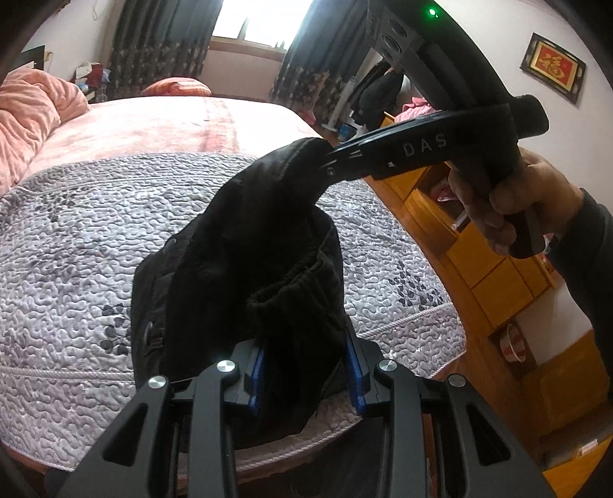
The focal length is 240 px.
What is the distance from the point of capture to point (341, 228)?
623 mm

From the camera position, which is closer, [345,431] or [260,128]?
[345,431]

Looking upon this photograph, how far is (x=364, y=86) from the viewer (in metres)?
2.060

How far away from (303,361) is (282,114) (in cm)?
147.4

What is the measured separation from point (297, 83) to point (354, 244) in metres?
3.072

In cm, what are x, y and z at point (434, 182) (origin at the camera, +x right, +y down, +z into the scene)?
(120.6, -74.0, 188.9)

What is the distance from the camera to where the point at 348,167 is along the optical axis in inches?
4.34

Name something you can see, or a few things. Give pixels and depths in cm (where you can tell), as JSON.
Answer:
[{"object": "yellow wooden cabinet", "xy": [479, 268], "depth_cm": 147.4}, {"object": "black pants", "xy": [245, 245], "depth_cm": 12.0}, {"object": "pink pillow", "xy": [176, 87], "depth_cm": 115.8}, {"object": "grey quilt", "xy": [77, 238]}]

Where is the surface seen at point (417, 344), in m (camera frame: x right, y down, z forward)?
(0.258, 0.195, 0.479)

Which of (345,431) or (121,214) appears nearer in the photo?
(345,431)

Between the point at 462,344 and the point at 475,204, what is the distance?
1.895 feet

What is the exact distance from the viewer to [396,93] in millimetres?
1982

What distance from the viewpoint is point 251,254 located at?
12.0 cm

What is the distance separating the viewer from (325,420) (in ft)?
1.019

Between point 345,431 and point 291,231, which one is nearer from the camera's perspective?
point 291,231

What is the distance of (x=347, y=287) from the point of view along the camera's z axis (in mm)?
500

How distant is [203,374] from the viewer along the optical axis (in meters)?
0.072

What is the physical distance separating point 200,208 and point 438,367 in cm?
67.2
